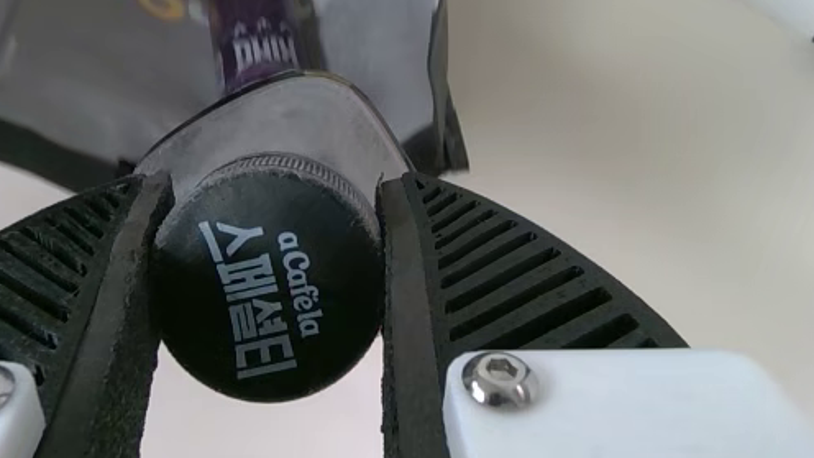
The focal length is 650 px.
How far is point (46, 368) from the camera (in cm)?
7.2
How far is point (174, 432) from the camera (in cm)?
37.5
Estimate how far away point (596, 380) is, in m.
0.06
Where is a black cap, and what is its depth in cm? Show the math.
Location: (271, 271)
Endpoints: (269, 155), (269, 401)
Apparent span = 401 - 155 = 246 px
True span ≈ 4.0 cm
Distance from the camera = focal length · true span / apparent span = 650 · 4.0 / 246 = 10.6 cm
